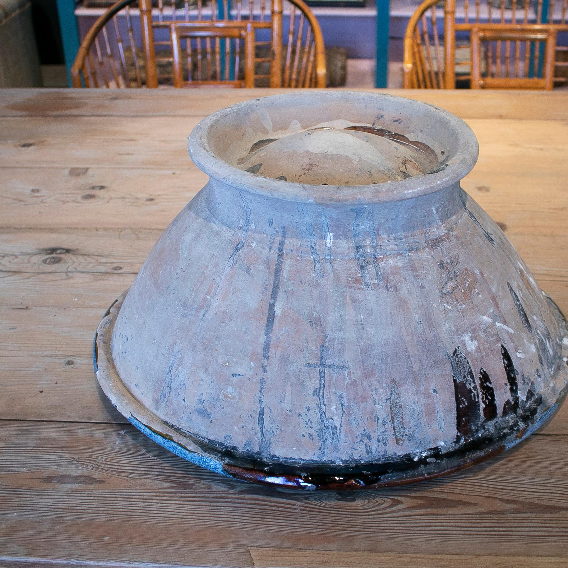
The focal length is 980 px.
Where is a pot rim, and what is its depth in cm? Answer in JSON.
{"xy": [333, 192], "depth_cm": 88.2}
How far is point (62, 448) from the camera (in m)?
1.043
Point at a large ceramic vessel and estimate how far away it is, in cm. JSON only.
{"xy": [333, 302], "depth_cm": 90.8}
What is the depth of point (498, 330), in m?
0.964
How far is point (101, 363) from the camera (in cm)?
107.7
